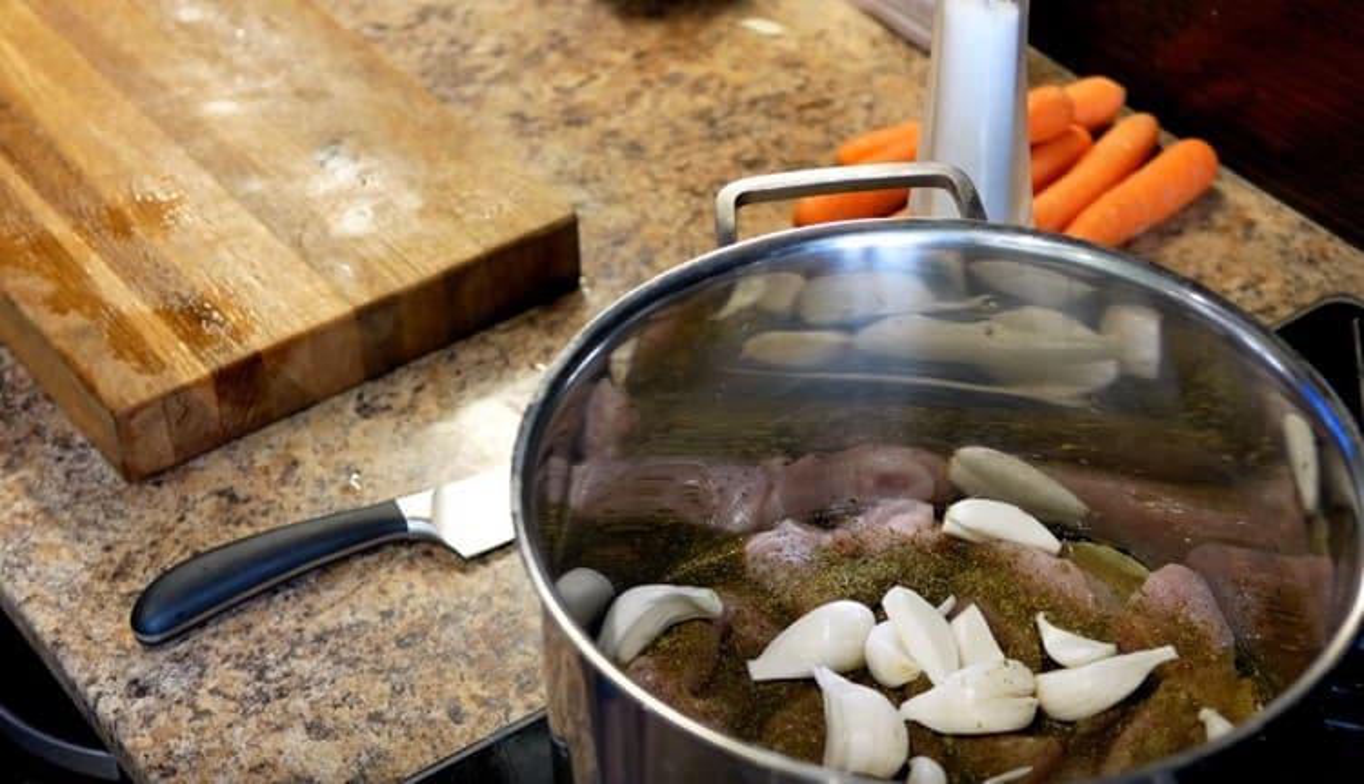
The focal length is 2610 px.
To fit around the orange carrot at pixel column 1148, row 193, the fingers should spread 2.3 centimetres.
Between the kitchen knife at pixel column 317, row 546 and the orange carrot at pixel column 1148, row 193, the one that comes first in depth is the kitchen knife.
